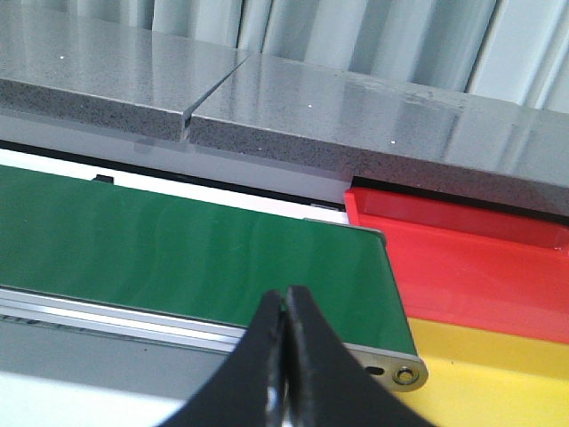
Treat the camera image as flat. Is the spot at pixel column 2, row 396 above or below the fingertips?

Below

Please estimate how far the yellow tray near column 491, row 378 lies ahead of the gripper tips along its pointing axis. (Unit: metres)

About 0.173 m

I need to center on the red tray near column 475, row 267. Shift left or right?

Right

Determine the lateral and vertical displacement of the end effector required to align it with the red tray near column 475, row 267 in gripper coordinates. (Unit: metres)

0.217 m to the right and 0.169 m down

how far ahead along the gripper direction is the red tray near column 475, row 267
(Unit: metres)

About 0.336 m

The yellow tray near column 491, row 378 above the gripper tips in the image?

No

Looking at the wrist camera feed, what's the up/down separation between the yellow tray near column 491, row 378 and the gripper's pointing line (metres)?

0.178 m down

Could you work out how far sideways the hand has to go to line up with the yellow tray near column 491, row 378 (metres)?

0.162 m to the right

